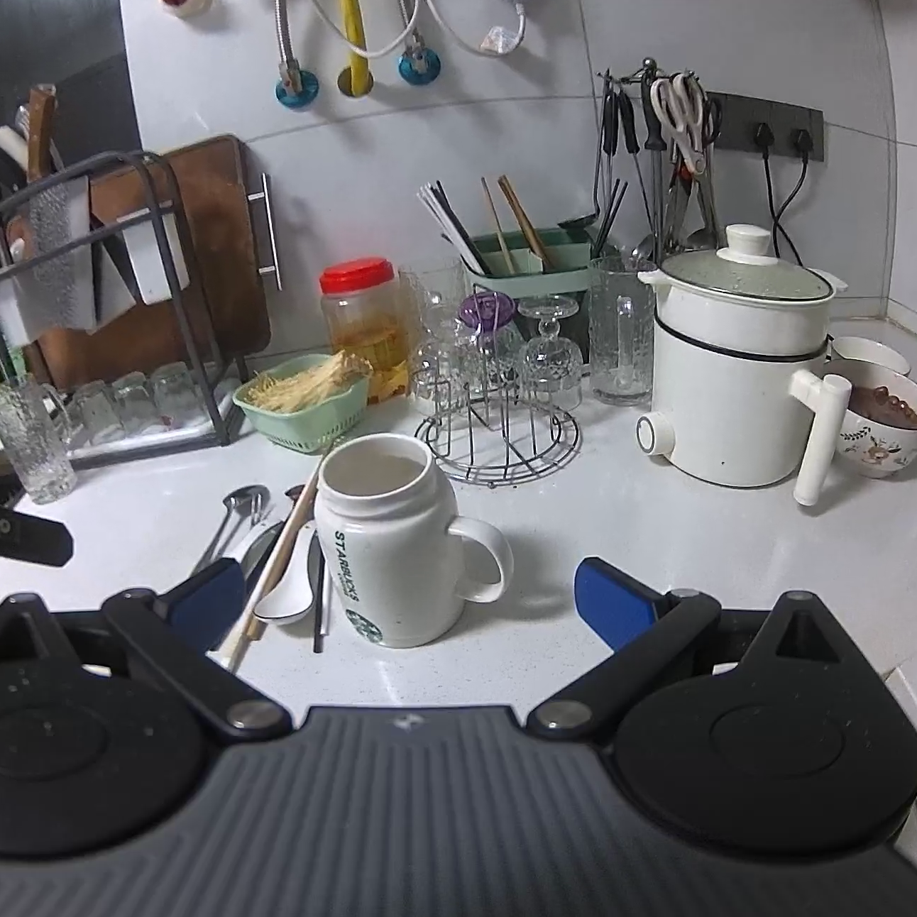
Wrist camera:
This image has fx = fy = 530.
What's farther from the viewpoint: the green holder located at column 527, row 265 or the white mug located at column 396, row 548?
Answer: green holder
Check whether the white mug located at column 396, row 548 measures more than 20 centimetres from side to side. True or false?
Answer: false
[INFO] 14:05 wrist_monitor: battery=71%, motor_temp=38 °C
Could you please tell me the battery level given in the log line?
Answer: 71%
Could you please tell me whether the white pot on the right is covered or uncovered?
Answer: Covered with a lid
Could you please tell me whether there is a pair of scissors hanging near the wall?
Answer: Yes, a pair of scissors with pale handles is hanging near the wall.
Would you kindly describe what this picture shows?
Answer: A black gripper with blue pads faces a white kitchen counter holding a Starbucks mug, spoons, glasses, a wire rack, a green basket, a jar with a red lid and a white pot.
